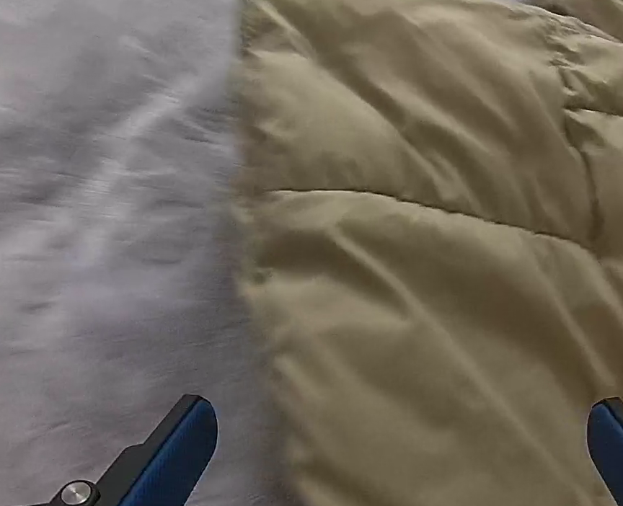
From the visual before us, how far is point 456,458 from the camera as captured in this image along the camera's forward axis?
0.134 metres

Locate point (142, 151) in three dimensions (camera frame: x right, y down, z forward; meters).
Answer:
(-0.075, -0.044, 0.184)

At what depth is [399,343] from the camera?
0.140 meters

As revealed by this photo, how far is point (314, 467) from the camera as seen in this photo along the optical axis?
12.8cm

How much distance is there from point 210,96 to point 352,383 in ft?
0.462

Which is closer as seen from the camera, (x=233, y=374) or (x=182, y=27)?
(x=233, y=374)

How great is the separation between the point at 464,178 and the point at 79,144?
166 millimetres

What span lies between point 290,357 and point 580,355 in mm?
114

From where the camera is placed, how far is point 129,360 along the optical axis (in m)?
0.162

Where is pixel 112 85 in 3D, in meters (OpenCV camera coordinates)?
(-0.097, -0.078, 0.188)

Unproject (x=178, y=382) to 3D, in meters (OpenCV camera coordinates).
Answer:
(-0.053, 0.049, 0.164)

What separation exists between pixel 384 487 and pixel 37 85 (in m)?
0.228

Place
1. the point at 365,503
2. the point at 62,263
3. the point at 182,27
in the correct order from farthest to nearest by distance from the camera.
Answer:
the point at 182,27, the point at 62,263, the point at 365,503

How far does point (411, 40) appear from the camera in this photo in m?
0.176

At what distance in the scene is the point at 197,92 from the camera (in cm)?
19.5

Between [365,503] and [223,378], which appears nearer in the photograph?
[365,503]

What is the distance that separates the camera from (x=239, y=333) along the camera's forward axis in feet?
0.572

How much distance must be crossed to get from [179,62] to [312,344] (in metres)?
0.148

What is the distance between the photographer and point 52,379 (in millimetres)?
152

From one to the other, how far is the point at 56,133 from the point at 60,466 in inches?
5.50

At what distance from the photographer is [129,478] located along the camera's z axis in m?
0.078

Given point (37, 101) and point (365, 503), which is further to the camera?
point (37, 101)

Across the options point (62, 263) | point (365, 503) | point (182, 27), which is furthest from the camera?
point (182, 27)
